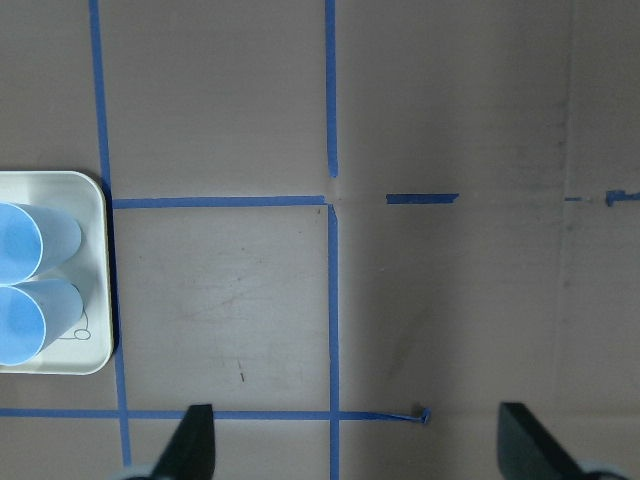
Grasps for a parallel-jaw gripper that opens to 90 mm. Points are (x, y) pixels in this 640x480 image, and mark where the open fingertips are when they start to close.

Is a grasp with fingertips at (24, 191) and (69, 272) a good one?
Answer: Yes

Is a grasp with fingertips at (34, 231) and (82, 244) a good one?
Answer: Yes

